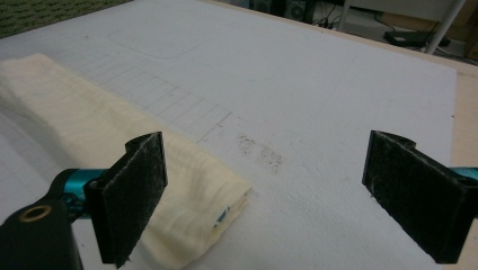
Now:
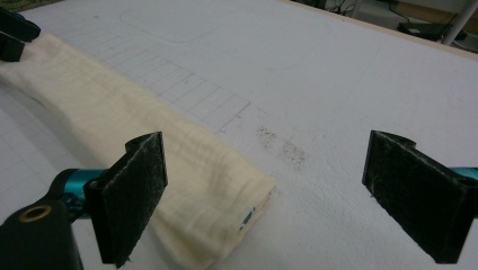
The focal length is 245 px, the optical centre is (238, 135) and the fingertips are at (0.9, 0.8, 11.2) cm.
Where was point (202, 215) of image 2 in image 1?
[180, 216]
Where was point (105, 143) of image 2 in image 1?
[92, 154]
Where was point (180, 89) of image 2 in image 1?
[165, 102]
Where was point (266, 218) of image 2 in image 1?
[243, 218]
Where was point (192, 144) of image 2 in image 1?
[173, 152]
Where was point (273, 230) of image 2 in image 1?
[250, 229]
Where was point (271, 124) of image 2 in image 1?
[250, 131]
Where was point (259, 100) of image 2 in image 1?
[240, 110]
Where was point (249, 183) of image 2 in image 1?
[226, 186]
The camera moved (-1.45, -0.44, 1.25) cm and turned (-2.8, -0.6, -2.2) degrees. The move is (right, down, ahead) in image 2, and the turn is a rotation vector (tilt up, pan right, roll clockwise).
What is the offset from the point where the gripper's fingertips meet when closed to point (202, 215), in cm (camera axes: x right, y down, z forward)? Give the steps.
In image 1: (180, 216)
Lens distortion: small
With the camera's turn undone = (180, 216) rotated by (2.8, 0.6, 2.2) degrees = (181, 201)
Shift in x = 181 - 202 = -21 px
Pixels from centre = 181 - 238 = -57 px
Depth = (focal length * move right - pixels from centre * move ahead) / shift = (245 * (-1.45) - (-57) * 1.25) / (-21) = (-355.25 - (-71.25)) / (-21) = -284 / (-21) = 13.5 cm
Right of the camera = (x - centre x) * depth / focal length = (202 - 238) * 13.5 / 245 = -2.0 cm
Down from the camera = (y - centre y) * depth / focal length = (215 - 135) * 13.5 / 245 = 4.4 cm
Offset = (right, down, depth) - fingertips = (-2.0, 4.4, 13.5) - (0.9, 0.8, 11.2) = (-2.9, 3.6, 2.3) cm
Would closing now pinch that exact spot? no
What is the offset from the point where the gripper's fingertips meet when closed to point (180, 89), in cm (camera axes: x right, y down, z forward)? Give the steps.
In image 1: (165, 102)
Lens distortion: small, but the point shifts too little to triangulate reliably
Depth ~ 24.9 cm
Right of the camera = (x - centre x) * depth / focal length = (180 - 238) * 24.9 / 245 = -5.9 cm
Down from the camera = (y - centre y) * depth / focal length = (89 - 135) * 24.9 / 245 = -4.7 cm
Offset = (right, down, depth) - fingertips = (-5.9, -4.7, 24.9) - (0.9, 0.8, 11.2) = (-6.8, -5.5, 13.7) cm
Would closing now pinch that exact spot? no
